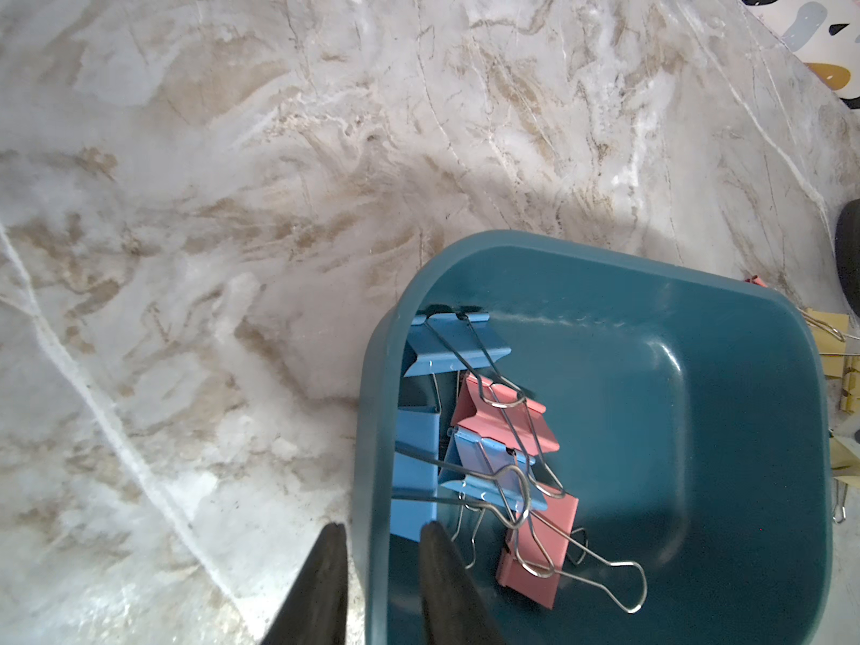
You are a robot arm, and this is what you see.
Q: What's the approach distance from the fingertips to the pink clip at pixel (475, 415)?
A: 0.073 meters.
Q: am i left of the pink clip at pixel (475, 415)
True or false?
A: True.
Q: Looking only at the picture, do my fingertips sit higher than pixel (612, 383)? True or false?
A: False.
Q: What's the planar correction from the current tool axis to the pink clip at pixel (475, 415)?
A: Right: 0.042 meters, down: 0.022 meters.
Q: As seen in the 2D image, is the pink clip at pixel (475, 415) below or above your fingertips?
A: Above.
